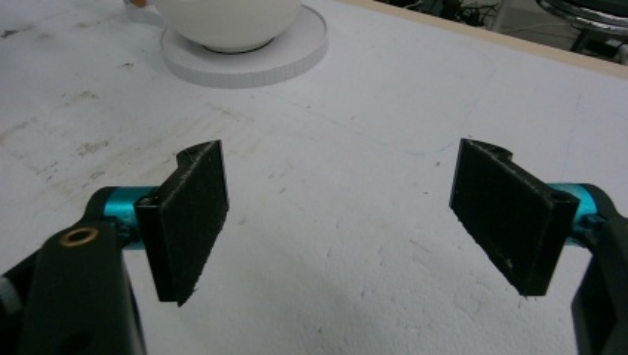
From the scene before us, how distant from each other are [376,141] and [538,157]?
4.37 inches

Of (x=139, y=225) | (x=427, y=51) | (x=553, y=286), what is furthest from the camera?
(x=427, y=51)

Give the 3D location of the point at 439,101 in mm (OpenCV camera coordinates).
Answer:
(104, -63, 265)

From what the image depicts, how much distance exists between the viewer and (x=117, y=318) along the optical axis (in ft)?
0.159

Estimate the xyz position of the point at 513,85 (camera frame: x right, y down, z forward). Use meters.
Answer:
(0.175, -0.081, 0.280)

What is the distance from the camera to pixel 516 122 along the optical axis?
247 mm

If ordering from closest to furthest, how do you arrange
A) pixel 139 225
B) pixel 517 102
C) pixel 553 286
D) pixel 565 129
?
pixel 139 225 → pixel 553 286 → pixel 565 129 → pixel 517 102

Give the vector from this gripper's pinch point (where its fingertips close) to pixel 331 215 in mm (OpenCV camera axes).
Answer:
(2, 16, 80)

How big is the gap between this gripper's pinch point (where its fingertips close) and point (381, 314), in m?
0.077

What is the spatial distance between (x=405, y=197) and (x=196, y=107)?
0.590ft

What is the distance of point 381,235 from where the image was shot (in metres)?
0.183

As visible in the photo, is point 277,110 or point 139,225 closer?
point 139,225

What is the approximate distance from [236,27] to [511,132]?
22.8 cm

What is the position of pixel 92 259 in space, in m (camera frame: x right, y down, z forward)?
(-0.042, 0.016, 0.061)

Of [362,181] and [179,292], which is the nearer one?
[179,292]

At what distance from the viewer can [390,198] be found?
20.0 cm

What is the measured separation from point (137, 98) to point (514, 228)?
0.289m

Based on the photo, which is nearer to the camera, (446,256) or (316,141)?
(446,256)

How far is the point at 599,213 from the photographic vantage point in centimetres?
7.6

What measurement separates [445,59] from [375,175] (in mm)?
171

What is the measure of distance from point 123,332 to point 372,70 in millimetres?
292

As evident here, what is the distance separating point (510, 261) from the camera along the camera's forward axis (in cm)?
8.2

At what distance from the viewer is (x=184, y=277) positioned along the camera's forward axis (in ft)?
0.263

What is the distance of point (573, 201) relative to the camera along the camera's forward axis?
0.229 feet

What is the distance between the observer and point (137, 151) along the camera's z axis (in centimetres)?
23.0

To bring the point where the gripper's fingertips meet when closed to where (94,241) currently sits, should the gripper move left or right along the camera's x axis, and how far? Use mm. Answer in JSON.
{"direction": "left", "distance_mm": 54}

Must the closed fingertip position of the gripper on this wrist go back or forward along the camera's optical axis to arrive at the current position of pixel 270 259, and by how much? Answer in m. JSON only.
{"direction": "forward", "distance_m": 0.062}
